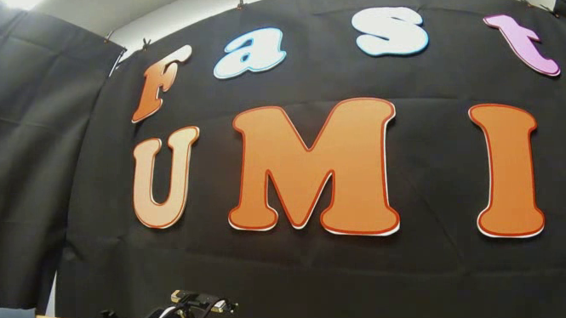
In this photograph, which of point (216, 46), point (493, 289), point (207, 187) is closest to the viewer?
point (493, 289)

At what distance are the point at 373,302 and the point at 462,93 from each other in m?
0.508

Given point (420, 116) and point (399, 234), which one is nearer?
point (399, 234)

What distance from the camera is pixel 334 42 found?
63.9 cm

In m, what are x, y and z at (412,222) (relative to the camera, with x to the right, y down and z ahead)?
(0.231, 0.117, 0.435)

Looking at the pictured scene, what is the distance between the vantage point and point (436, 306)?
0.370 m

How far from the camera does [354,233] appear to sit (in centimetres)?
46.9

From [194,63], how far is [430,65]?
0.701 meters

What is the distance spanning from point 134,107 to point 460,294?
3.807 ft

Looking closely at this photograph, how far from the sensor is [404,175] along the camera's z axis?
46.5 centimetres

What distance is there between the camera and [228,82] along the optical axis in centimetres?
73.3

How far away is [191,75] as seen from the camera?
82.5cm

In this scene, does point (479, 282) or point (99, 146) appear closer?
point (479, 282)

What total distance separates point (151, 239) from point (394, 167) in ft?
2.170

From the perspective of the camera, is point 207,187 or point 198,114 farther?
point 198,114

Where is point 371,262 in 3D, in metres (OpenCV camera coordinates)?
(0.163, 0.205, 0.444)

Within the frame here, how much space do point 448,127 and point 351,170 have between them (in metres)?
0.220

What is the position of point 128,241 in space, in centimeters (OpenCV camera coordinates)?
(-49.1, 26.5, 73.0)

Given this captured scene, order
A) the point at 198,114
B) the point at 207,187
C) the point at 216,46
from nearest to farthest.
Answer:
1. the point at 207,187
2. the point at 198,114
3. the point at 216,46

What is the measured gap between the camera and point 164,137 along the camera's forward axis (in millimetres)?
777

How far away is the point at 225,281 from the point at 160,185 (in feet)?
1.188

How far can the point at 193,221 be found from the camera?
63.2 cm

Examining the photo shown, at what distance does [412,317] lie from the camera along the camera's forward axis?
0.380 metres
